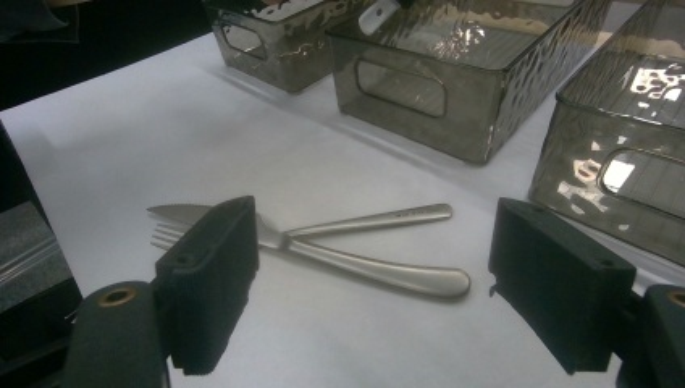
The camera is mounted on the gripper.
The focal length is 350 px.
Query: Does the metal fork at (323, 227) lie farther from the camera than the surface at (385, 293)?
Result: Yep
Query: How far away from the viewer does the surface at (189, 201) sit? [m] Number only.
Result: 0.276
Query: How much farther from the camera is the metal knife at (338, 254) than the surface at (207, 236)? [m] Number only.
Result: 0.142
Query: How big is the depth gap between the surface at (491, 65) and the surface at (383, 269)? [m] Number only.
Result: 0.162
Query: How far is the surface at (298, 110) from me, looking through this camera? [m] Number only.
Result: 0.352
